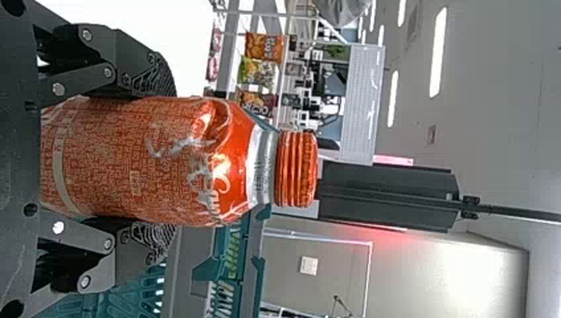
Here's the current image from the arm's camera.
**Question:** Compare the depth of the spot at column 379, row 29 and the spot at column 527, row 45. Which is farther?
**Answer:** The spot at column 379, row 29

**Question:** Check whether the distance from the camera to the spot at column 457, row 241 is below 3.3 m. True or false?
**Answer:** True

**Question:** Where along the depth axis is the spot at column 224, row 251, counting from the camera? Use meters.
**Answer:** About 0.30 m

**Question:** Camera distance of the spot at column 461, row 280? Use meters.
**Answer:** About 2.07 m

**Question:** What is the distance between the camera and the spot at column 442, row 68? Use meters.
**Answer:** About 4.00 m

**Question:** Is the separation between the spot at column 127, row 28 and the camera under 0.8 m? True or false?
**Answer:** True

